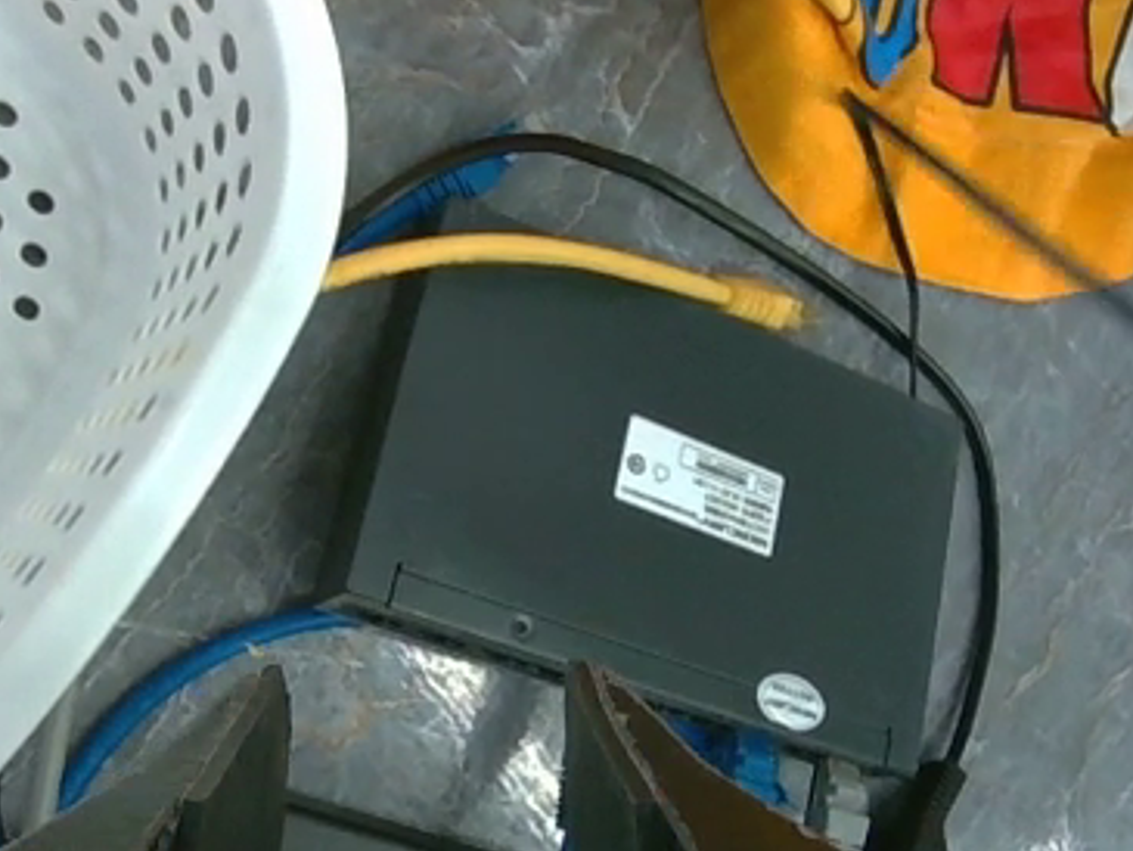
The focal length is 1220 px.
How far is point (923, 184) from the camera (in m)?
0.35
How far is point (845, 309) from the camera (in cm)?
35.0
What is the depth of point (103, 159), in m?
0.27
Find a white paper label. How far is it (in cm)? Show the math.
Position in the image: (703, 479)
Edge pixels: (684, 527), (715, 449)
Size in pixels = √((715 - 684)² + (527 - 449)²) = 84 px
True size ≈ 2.2 cm
Depth = focal length · true size / size in pixels = 1220 · 2.2 / 84 = 32.0 cm
